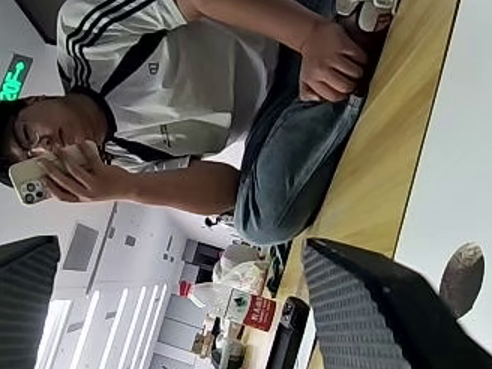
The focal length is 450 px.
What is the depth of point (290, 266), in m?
1.032
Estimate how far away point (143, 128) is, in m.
1.023
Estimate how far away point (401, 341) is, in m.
0.063
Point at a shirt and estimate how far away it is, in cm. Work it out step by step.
Position in the image: (194, 96)
Edge pixels: (65, 3), (241, 137)
Apparent size = sqrt((241 - 65)^2 + (137 - 3)^2) = 221 px
Real size ≈ 47.5 cm
Distance = focal length * real size / apparent size = 450 * 47.5 / 221 = 96.7 cm
